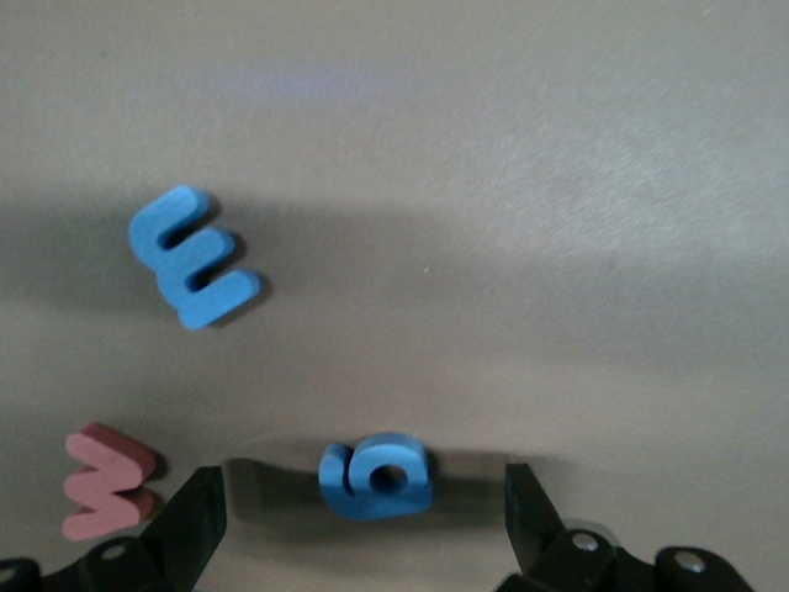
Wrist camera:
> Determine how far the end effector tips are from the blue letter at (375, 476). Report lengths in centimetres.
1.7 cm.
